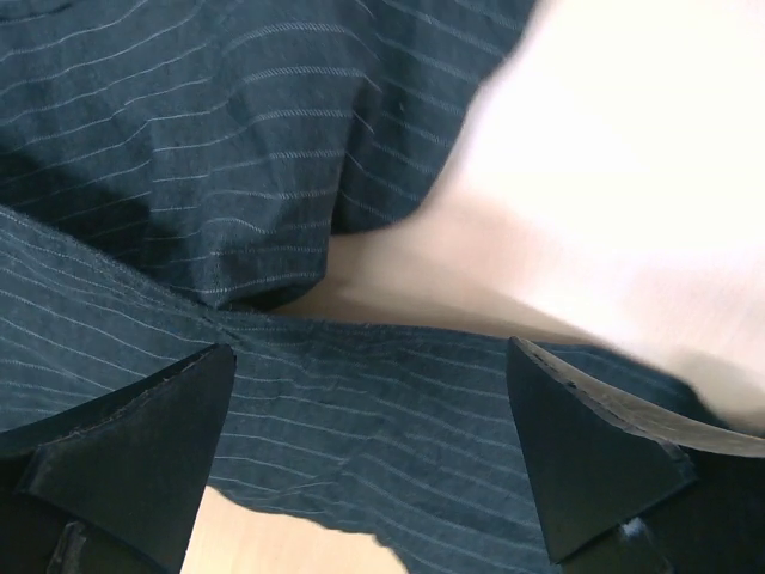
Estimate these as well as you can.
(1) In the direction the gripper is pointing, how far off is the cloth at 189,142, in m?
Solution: 0.091 m
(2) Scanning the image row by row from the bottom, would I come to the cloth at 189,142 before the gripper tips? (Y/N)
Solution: N
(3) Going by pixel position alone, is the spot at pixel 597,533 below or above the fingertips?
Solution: below
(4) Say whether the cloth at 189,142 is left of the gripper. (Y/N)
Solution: Y
